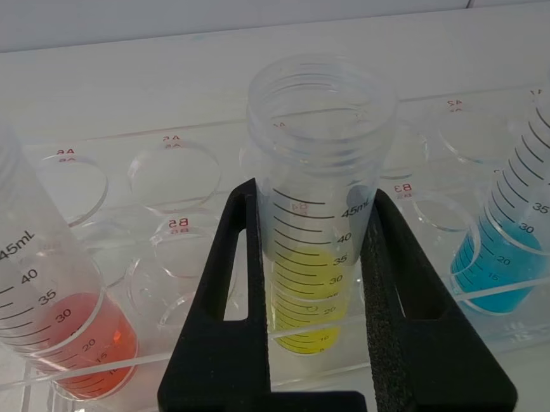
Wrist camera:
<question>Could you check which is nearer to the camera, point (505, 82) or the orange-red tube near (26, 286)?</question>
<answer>the orange-red tube near (26, 286)</answer>
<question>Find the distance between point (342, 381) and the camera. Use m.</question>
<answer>0.170 meters</answer>
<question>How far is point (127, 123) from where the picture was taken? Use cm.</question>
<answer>25.4 centimeters</answer>
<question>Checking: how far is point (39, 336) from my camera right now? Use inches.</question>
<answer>4.2 inches</answer>
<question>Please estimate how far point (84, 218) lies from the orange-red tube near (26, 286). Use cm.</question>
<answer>12.2 centimeters</answer>
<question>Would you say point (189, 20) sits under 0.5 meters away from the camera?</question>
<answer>yes</answer>
